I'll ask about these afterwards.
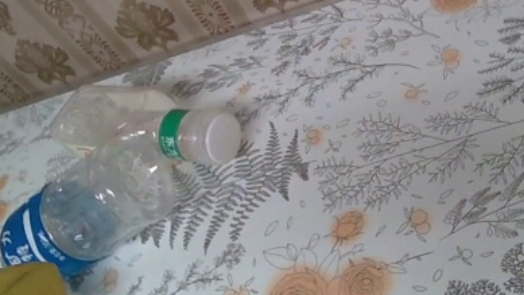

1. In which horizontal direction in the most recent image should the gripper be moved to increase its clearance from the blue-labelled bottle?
Right
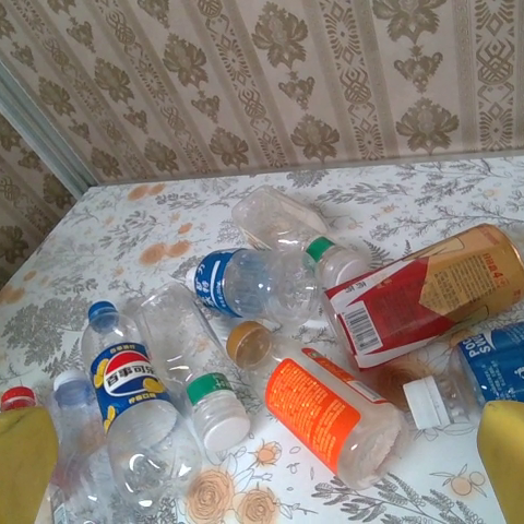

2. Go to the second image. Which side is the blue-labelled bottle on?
Left
